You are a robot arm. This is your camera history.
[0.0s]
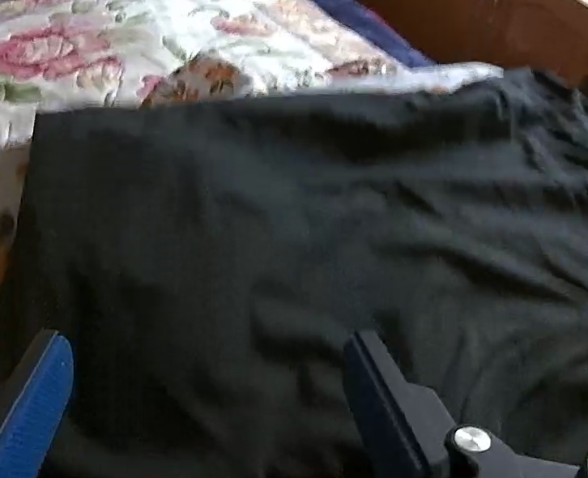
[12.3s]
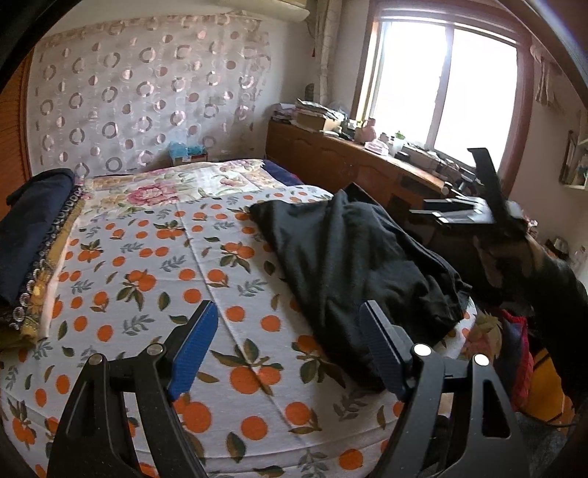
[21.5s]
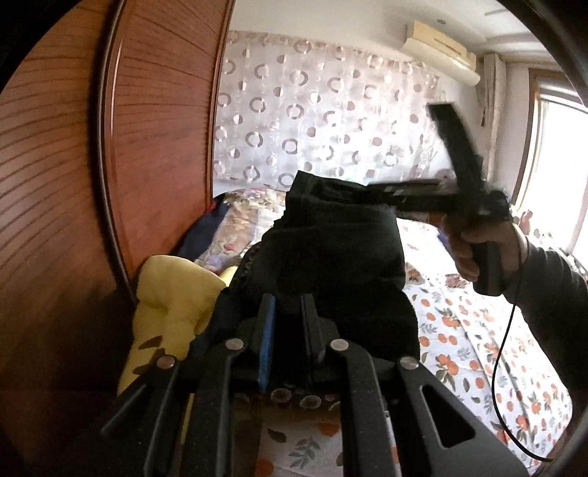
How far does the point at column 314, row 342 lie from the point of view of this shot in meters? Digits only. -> 0.080
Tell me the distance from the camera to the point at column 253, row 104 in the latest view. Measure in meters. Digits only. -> 1.565
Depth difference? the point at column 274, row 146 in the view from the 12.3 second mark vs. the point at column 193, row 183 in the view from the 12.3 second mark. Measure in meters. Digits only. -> 1.014
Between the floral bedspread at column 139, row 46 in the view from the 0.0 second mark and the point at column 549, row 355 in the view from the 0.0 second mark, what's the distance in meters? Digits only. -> 0.902
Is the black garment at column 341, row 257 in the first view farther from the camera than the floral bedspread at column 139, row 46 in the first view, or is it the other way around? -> floral bedspread
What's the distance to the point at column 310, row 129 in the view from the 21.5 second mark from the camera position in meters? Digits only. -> 1.672
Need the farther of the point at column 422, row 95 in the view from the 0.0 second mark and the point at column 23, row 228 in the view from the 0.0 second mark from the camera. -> point at column 422, row 95 in the view from the 0.0 second mark
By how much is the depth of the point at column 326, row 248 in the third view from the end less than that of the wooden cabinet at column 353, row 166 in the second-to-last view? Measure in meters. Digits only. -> 1.222
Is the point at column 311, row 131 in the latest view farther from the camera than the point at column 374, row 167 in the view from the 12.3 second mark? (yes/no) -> yes
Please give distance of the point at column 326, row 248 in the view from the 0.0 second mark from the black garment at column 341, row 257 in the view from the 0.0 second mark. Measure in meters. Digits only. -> 0.009
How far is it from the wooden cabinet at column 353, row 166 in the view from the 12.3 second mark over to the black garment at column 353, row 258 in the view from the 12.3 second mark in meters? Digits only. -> 1.385
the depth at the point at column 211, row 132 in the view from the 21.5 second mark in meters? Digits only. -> 0.914
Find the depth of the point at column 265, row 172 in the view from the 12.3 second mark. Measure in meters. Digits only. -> 1.296
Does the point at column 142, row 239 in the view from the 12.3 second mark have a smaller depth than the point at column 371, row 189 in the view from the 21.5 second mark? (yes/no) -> no
